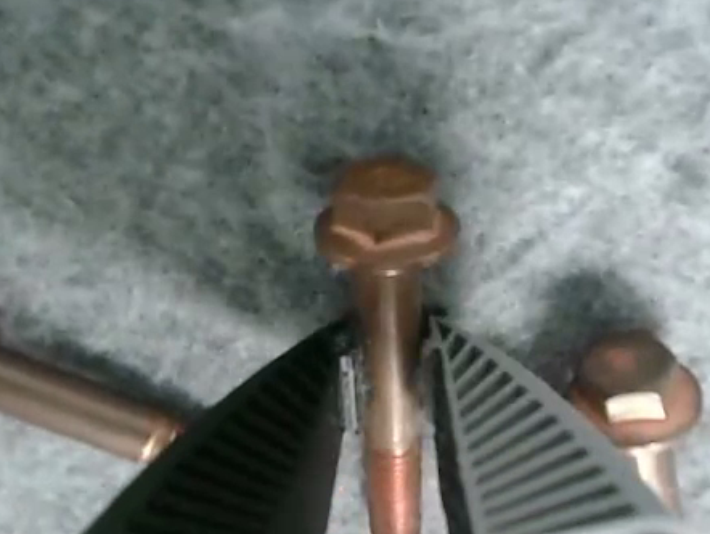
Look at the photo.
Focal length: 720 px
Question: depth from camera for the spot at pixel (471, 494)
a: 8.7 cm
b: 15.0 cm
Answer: a

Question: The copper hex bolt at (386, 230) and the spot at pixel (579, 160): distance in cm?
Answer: 2.7 cm

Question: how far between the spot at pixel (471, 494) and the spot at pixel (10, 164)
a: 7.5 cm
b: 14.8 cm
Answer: a

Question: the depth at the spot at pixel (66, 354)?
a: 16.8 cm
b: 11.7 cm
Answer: b

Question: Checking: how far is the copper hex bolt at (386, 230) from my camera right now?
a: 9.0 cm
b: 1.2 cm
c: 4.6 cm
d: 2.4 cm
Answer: a

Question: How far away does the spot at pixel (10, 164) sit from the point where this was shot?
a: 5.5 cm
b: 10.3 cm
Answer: b

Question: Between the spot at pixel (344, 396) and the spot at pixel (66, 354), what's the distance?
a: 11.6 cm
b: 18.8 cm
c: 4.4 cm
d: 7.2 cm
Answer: c

